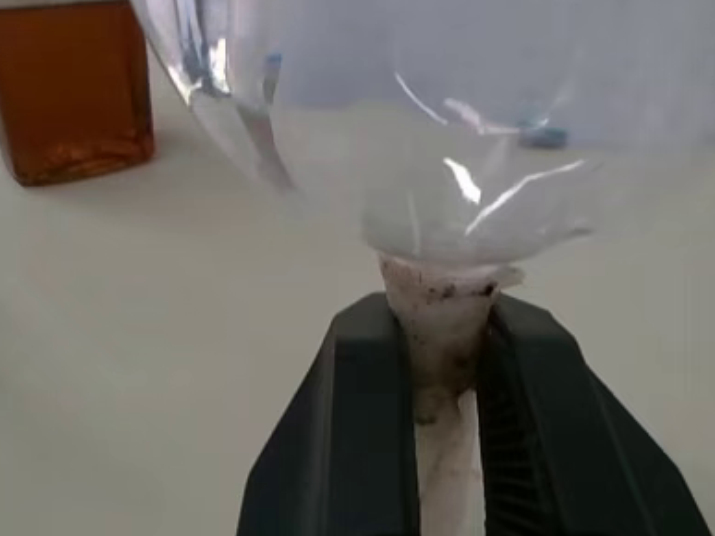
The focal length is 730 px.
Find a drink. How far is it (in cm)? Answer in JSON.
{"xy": [48, 89], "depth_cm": 24.8}
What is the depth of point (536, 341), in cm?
7.9
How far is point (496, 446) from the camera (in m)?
0.079
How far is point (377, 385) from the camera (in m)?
0.072
